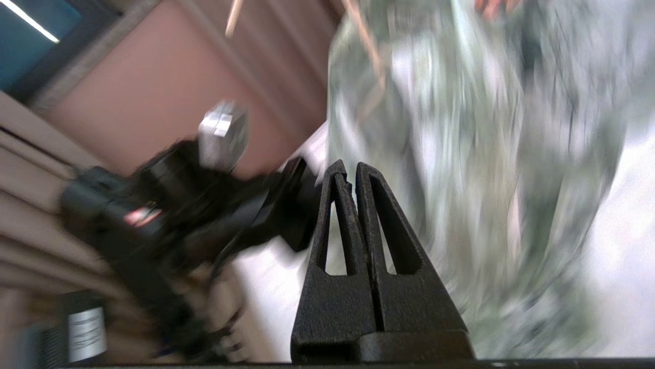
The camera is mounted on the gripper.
Prompt: I'd like the distance from the camera to point (132, 88). Reply in plain English.
Response: It's about 1.45 m away.

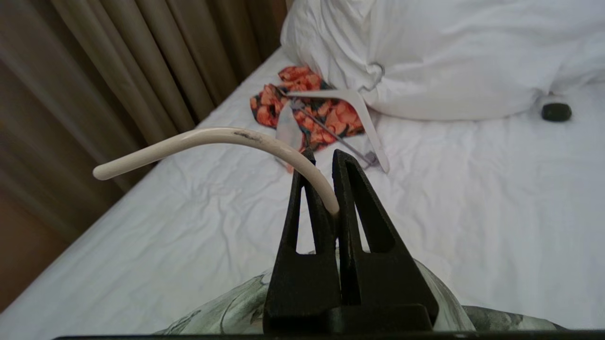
Prompt: I'd like the distance from the camera to point (48, 42). Reply in plain English.
Response: It's about 1.26 m away.

